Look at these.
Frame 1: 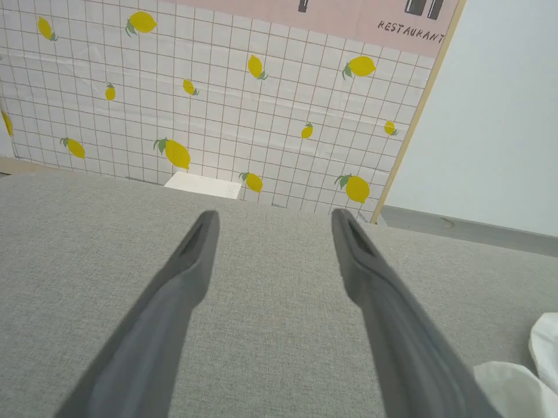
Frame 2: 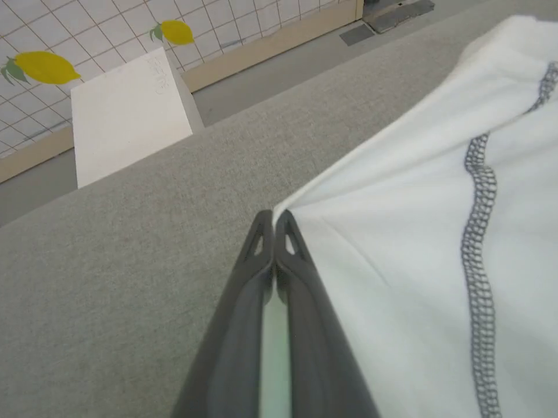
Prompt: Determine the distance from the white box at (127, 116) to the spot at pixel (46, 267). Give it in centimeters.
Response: Best guess: 42.6 cm.

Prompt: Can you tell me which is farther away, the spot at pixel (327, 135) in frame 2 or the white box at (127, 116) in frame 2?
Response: the white box at (127, 116) in frame 2

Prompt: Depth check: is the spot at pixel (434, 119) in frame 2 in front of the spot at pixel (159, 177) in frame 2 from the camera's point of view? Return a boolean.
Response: true

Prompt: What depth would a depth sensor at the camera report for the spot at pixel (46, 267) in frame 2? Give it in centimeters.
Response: 17.5 cm from the camera.

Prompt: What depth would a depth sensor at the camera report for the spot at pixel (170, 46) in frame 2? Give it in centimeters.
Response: 58.7 cm from the camera.

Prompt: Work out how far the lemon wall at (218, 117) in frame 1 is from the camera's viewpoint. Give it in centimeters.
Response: Maybe 83.1 cm.

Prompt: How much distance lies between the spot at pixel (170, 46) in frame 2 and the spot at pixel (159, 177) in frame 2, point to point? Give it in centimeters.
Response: That's roughly 54.4 cm.

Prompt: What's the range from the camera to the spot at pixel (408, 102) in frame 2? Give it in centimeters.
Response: Estimated at 17.4 cm.

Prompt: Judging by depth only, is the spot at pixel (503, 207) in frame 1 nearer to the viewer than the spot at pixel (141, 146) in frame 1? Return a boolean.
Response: false

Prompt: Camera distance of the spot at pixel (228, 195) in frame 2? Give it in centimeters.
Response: I'd say 16.9 cm.

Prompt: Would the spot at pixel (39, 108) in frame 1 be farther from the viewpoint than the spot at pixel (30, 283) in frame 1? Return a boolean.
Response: true

